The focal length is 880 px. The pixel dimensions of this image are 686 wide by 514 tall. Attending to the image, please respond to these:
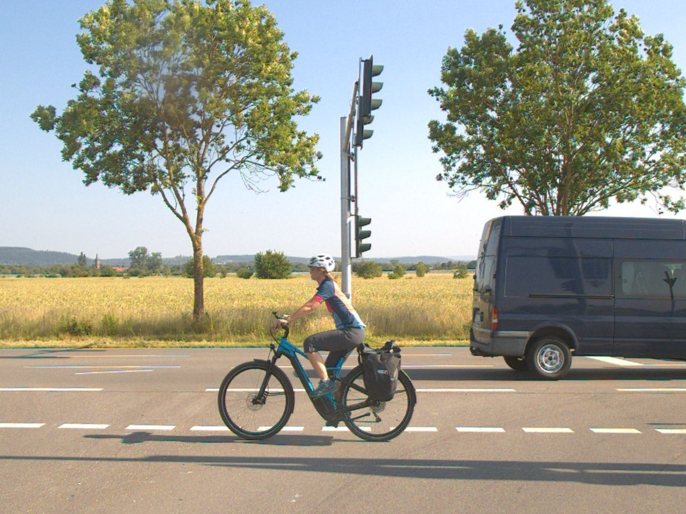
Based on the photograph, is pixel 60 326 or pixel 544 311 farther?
pixel 60 326

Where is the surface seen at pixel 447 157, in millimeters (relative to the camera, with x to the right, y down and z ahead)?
(4174, -3815, 35564)

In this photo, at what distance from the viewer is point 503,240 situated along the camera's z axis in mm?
14365

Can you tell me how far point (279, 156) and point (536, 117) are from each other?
9824 mm

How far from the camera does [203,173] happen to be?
34.5 m

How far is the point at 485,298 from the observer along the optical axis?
46.6ft

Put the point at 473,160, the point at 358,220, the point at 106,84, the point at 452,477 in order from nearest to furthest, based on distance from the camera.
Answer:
the point at 452,477 < the point at 358,220 < the point at 106,84 < the point at 473,160

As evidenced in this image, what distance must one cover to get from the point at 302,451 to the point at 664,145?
2966cm

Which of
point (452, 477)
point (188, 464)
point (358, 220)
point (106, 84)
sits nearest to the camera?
point (452, 477)

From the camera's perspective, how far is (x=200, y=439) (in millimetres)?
8481

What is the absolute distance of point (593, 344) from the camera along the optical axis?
14.3 meters

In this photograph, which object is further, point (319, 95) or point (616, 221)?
point (319, 95)

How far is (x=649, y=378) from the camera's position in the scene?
556 inches

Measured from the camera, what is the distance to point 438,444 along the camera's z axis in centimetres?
827

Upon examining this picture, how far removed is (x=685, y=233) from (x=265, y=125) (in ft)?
57.9

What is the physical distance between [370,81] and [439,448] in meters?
12.3

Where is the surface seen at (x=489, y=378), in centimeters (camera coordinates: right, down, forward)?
(241, 190, 1444)

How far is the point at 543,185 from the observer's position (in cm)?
3495

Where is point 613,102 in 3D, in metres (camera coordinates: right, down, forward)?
(10.62, -5.78, 34.84)

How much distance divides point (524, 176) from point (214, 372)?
21196 mm

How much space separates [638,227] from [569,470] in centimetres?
830

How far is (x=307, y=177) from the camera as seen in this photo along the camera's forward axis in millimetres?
34648

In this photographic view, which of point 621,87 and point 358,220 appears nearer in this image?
point 358,220
